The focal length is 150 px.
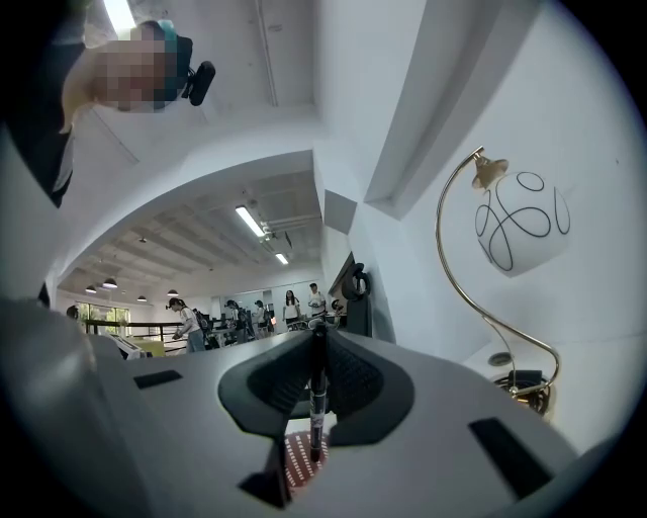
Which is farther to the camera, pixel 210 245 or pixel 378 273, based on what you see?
pixel 210 245

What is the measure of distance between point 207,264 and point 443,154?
6.418 meters

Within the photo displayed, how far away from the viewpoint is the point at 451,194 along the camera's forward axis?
405mm

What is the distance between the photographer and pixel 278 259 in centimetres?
500.7

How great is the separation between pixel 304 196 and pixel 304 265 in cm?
246.0

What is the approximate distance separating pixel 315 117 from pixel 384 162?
130.4cm

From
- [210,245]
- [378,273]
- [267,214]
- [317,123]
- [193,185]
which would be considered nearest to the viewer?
[378,273]

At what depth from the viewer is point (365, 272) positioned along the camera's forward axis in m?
0.896

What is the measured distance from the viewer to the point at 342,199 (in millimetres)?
852

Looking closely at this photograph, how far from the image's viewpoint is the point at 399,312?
62.2 centimetres

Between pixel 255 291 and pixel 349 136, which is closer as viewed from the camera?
pixel 349 136

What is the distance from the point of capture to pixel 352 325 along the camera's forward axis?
2.593ft

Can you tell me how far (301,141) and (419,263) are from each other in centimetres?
129.2

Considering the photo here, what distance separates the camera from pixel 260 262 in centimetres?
500.5

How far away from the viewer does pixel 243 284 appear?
4.781 m

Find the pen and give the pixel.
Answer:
(316, 404)

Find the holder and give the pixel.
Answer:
(296, 464)

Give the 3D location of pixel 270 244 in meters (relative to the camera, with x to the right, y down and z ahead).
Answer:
(-1.498, -0.324, 4.149)

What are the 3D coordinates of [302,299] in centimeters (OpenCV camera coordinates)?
(-65.5, 138.1, 464.1)
